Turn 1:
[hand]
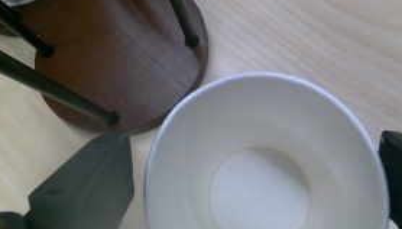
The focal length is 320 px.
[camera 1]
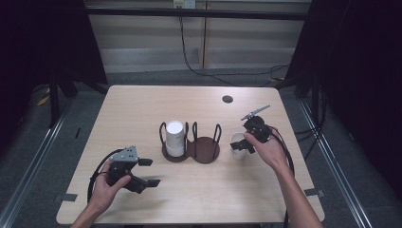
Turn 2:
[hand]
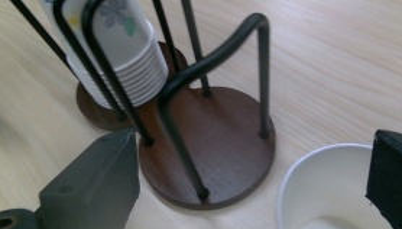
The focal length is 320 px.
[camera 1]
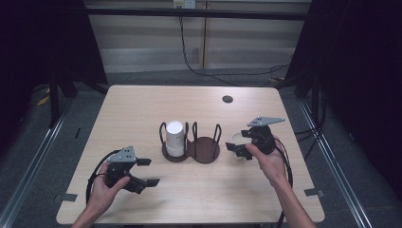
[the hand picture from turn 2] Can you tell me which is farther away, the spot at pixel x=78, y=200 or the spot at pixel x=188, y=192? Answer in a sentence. The spot at pixel x=188, y=192 is further.
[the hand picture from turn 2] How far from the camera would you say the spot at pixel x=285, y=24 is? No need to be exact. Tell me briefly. Estimated at 33 cm.
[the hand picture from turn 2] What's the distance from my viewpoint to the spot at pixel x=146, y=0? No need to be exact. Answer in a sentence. I'd estimate 39 cm.
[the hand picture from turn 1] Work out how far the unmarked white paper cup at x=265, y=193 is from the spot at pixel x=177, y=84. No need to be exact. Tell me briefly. Roughly 8 cm in a straight line.
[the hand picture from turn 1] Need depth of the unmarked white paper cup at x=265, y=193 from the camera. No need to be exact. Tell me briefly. Roughly 16 cm.
